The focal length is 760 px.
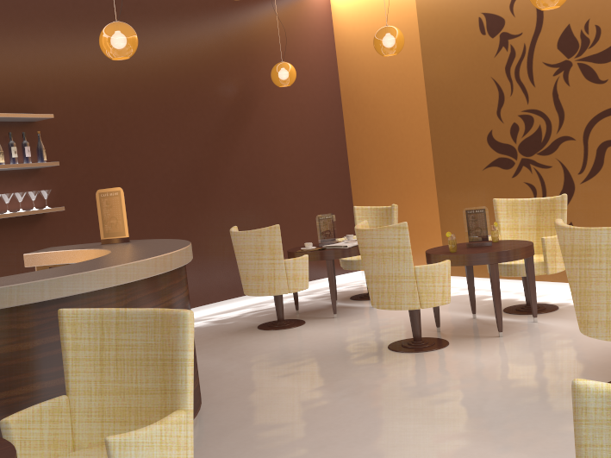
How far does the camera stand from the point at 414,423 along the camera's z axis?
4.36 metres

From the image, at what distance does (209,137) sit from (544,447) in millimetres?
5846

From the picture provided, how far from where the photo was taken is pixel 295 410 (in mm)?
4803

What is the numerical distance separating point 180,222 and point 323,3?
362 centimetres

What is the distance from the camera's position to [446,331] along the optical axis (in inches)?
259

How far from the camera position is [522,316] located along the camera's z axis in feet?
22.5

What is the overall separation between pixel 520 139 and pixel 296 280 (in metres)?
2.75

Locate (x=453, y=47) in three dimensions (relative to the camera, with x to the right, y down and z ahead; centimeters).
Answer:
(162, -200, 845)

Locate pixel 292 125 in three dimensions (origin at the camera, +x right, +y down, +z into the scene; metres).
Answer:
(-0.16, -1.31, 9.61)

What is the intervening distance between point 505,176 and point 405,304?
288 centimetres

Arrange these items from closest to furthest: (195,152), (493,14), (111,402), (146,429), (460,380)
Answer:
(146,429) → (111,402) → (460,380) → (493,14) → (195,152)

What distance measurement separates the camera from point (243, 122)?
9.14 meters

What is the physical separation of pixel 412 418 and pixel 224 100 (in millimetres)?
5433

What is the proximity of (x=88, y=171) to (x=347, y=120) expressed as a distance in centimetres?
379

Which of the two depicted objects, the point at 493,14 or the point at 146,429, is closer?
the point at 146,429

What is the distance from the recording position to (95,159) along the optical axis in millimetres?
7651

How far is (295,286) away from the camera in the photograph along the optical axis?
7.29 m

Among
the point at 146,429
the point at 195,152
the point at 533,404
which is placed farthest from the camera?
the point at 195,152

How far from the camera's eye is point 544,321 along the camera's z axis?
6.60 metres

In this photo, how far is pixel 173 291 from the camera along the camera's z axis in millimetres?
4385

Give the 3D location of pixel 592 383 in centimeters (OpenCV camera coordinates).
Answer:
(52, 28, 143)

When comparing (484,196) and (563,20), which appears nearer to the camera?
(563,20)

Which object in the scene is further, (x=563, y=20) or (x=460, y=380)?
(x=563, y=20)
